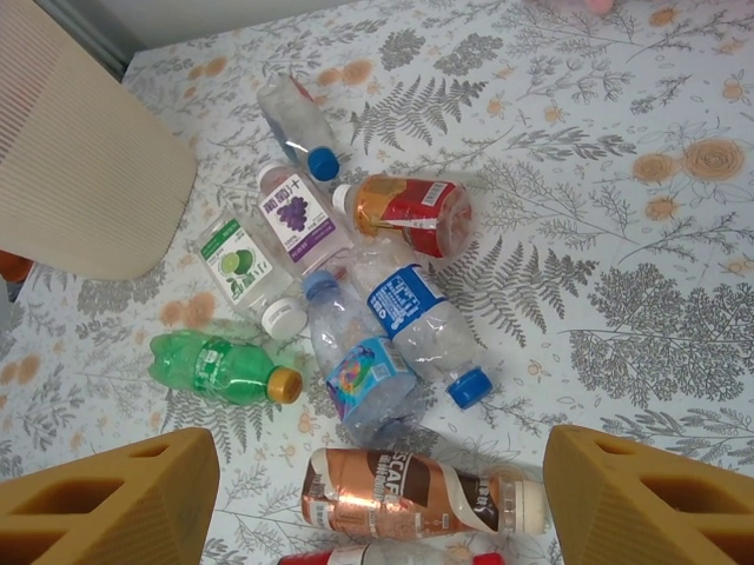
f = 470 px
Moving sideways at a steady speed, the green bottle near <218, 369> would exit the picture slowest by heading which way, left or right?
Right
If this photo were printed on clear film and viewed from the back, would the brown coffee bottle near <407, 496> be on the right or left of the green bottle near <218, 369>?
Left
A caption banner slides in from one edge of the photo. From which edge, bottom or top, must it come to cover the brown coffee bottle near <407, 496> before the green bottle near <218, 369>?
Bottom
